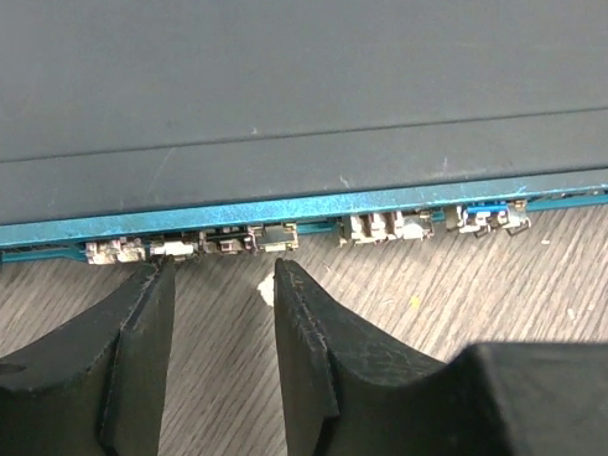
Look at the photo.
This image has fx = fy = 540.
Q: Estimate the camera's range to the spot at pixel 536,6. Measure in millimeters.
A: 154
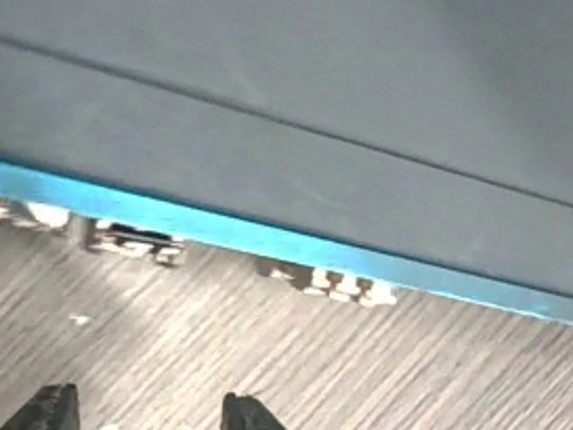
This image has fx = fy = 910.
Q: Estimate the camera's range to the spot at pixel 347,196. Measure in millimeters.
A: 148
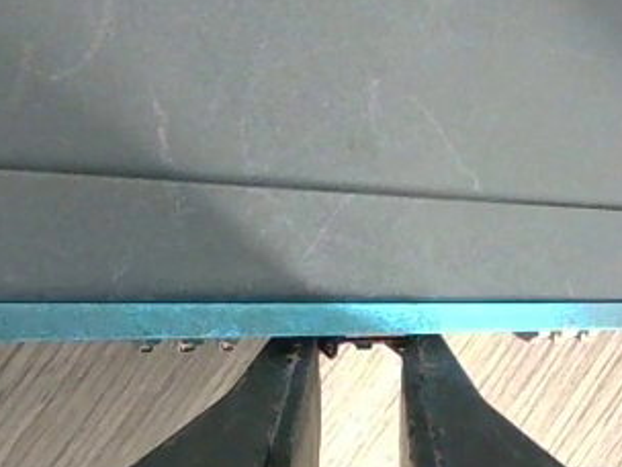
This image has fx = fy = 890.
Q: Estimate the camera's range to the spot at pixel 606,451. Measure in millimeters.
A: 209
